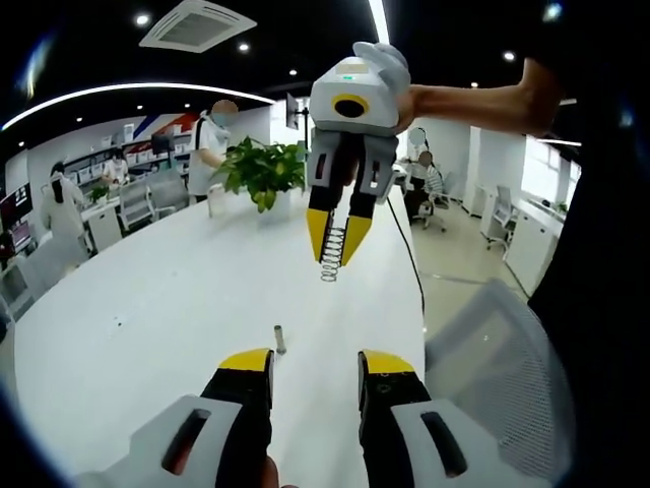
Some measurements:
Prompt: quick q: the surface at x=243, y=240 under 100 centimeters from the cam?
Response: yep

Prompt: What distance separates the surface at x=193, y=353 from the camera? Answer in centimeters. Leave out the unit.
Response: 28.6

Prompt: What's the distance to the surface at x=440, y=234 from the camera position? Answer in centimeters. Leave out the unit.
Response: 276.3

